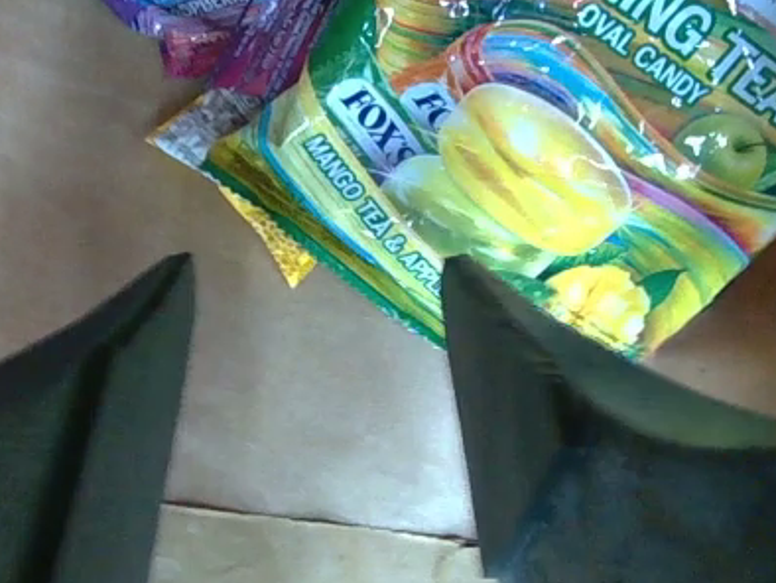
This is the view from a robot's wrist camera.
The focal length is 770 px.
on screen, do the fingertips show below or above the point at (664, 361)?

The fingertips appear above the point at (664, 361) in the frame.

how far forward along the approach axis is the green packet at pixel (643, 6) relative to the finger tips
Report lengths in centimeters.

5.4 cm from the fingertips.

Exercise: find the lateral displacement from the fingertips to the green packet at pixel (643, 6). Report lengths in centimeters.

Something like 7.1 cm to the right.

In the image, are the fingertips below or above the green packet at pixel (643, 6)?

The fingertips appear below the green packet at pixel (643, 6) in the image.

